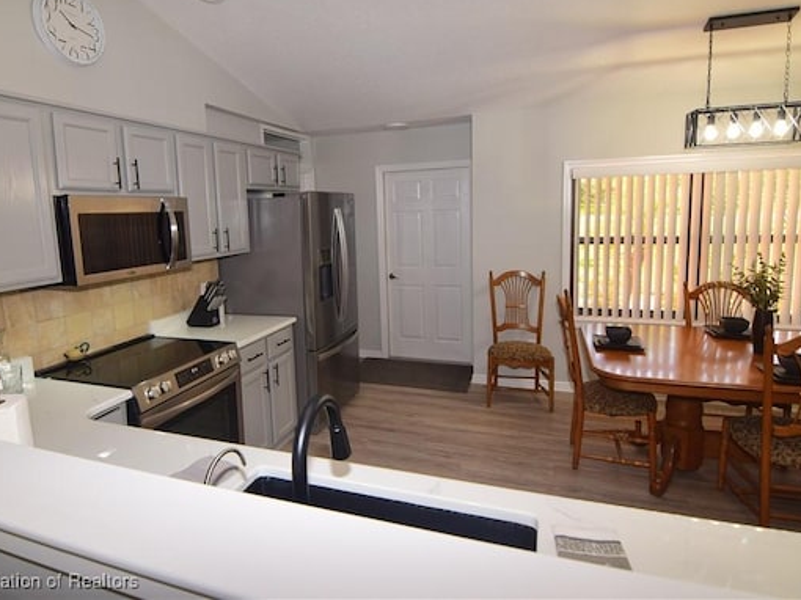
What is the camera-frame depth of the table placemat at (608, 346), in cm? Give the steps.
Opposite edges: (591, 342), (643, 346)
True span across the line of sight ≈ 31.0 cm
Apparent span = sqrt((643 - 591)^2 + (346 - 342)^2) = 52 px
Focal length ≈ 460 px
Distance from the camera = focal length * true span / apparent span = 460 * 31.0 / 52 = 274.2 cm
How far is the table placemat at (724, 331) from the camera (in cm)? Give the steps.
Opposite edges: (705, 332), (750, 329)
True span across the line of sight ≈ 27.9 cm
Apparent span = sqrt((750 - 705)^2 + (332 - 329)^2) = 45 px
Distance from the camera = focal length * true span / apparent span = 460 * 27.9 / 45 = 285.2 cm
